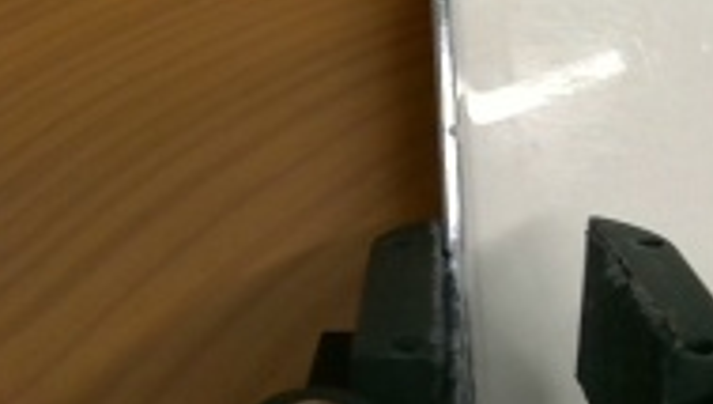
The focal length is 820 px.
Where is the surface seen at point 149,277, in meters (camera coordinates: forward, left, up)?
(0.119, 0.029, -0.011)

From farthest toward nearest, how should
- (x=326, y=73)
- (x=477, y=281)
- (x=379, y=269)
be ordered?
(x=326, y=73), (x=477, y=281), (x=379, y=269)

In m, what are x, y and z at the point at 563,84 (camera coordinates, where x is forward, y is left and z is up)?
(0.144, -0.037, 0.021)

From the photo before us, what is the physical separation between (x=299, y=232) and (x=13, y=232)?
0.039 m

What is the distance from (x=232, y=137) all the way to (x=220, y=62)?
0.54 inches

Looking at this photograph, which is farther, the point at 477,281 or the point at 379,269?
the point at 477,281

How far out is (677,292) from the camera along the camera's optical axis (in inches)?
3.08

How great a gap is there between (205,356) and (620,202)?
0.234 feet

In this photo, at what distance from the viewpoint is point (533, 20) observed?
0.148 meters

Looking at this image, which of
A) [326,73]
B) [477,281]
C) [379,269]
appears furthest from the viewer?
[326,73]

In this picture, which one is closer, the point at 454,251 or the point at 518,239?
the point at 454,251

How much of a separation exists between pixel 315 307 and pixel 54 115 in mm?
48

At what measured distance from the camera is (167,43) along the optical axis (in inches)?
5.31

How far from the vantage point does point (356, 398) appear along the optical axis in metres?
0.070

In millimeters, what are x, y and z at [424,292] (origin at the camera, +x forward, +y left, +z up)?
(83, -7, -9)

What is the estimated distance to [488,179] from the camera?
0.439ft

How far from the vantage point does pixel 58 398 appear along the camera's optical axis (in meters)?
0.110

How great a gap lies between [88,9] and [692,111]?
0.105 m

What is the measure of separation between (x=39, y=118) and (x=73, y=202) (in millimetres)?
14

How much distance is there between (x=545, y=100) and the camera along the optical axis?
0.142 meters

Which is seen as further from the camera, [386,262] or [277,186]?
[277,186]

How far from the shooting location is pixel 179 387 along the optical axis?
0.371ft

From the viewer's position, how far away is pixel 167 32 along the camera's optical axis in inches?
5.34
